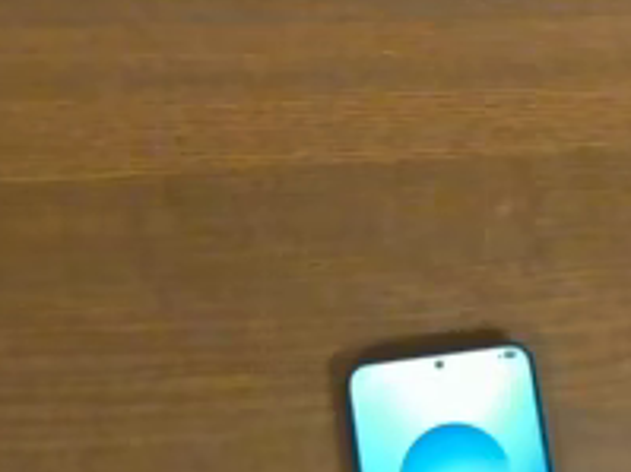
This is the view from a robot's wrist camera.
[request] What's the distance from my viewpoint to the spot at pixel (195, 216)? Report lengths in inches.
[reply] about 16.5 in
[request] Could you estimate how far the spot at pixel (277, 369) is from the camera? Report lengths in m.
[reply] about 0.412 m
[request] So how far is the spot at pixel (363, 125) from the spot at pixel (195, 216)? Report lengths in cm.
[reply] about 8.0 cm
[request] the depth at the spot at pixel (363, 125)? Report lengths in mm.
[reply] about 433 mm
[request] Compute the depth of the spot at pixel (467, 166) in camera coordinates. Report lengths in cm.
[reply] about 43.4 cm
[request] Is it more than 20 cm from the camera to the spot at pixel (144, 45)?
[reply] yes
